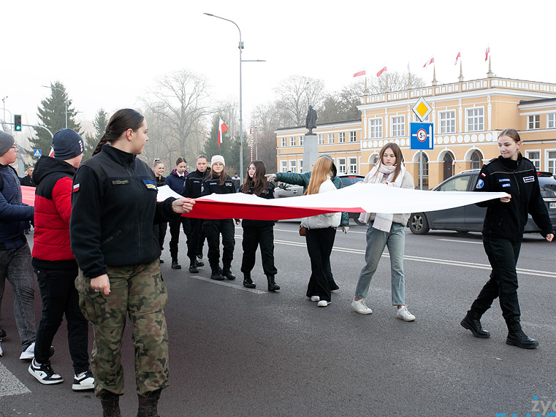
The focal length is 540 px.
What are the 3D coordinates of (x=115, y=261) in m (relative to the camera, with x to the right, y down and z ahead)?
(-1.04, 0.34, 3.50)

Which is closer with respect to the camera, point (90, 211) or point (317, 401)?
point (90, 211)

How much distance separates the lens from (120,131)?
143 inches

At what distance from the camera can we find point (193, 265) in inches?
405

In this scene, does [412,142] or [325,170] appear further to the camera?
[412,142]

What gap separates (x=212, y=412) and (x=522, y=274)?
6.70 meters

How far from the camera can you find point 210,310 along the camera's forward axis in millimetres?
7128

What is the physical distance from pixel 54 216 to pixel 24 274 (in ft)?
3.84

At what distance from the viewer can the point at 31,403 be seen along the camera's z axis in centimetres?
426

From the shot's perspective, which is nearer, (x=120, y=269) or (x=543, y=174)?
(x=120, y=269)

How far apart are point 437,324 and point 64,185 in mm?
4205

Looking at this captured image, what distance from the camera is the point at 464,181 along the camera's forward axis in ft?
50.8

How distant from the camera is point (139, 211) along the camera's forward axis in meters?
3.59

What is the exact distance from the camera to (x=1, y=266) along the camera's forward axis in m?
5.28

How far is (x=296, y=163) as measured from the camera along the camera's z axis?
7815 centimetres

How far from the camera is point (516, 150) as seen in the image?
5.34 metres

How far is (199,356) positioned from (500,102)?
2132 inches

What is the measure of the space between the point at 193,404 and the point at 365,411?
4.28 feet

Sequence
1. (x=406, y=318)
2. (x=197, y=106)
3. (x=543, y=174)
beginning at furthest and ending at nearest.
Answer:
(x=197, y=106)
(x=543, y=174)
(x=406, y=318)

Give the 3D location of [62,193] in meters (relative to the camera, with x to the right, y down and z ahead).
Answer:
(-1.73, -0.12, 4.41)

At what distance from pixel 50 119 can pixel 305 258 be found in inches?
2905

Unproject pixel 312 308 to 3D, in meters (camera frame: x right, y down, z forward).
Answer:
(0.45, 1.30, 7.08)

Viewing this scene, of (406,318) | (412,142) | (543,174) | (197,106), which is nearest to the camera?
(406,318)
